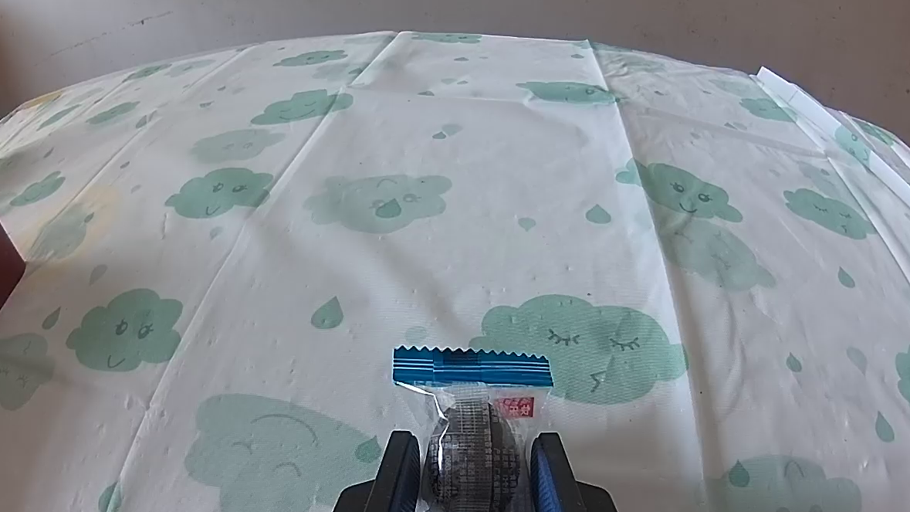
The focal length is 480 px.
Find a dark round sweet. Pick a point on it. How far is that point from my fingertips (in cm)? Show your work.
Where the fingertips would meet: at (475, 455), depth ≈ 12.9 cm
Dark round sweet: at (471, 450), depth ≈ 11.0 cm
Ahead = object depth − fingertip depth = 11.0 − 12.9 = -1.9 cm
Right of the fingertips ≈ -0.1 cm
Down from the fingertips ≈ -0.6 cm
Straight-line distance = √(ahead² + right² + down²) = √((-1.9)² + (-0.1)² + (-0.6)²) = 2.0 cm
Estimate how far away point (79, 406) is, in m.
0.14
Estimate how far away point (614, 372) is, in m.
0.15
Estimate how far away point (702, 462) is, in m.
0.13
